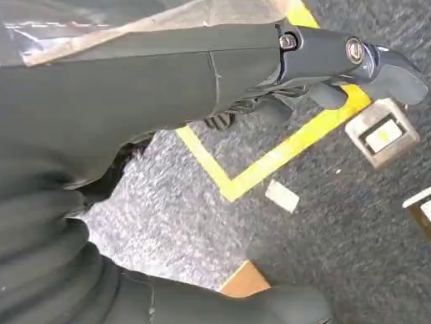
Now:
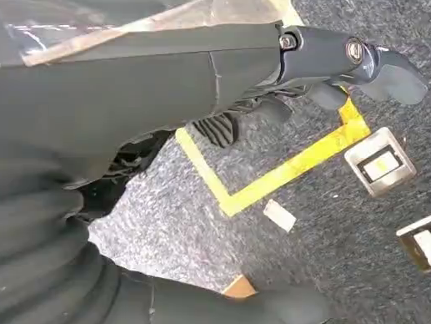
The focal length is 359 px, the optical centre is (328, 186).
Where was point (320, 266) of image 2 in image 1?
[327, 245]
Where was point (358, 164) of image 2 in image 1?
[360, 137]
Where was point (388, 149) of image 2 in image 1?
[390, 118]
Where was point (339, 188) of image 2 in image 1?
[342, 163]
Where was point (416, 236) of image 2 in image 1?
[423, 206]
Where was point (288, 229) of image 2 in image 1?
[291, 209]
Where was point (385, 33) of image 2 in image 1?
out of view
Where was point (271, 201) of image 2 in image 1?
[273, 182]
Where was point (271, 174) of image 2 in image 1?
[271, 153]
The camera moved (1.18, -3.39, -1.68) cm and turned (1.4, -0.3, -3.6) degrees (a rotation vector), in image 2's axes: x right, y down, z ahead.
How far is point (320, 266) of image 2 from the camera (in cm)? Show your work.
In image 1: (327, 245)
Lens distortion: small
Without the rotation = (327, 245) rotated by (-1.4, 0.3, 3.6) degrees = (325, 254)
Disparity in y = 254 - 266 = -12 px
Pixels from centre = 254 - 186 = 68 px
Depth = (focal length × move down - pixels from centre × move ahead) / disparity = (359 × (-3.39) - 68 × (-1.68)) / (-12) = (-1217.01 - (-114.24)) / (-12) = -1102.77 / (-12) = 91.9 cm
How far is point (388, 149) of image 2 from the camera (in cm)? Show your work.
In image 1: (390, 118)
Lens distortion: small
Without the rotation = (390, 118) rotated by (-1.4, 0.3, 3.6) degrees = (396, 131)
Disparity in y = 131 - 149 = -18 px
Pixels from centre = 131 - 186 = -55 px
Depth = (focal length × move down - pixels from centre × move ahead) / disparity = (359 × (-3.39) - (-55) × (-1.68)) / (-18) = (-1217.01 - 92.4) / (-18) = -1309.41 / (-18) = 72.7 cm
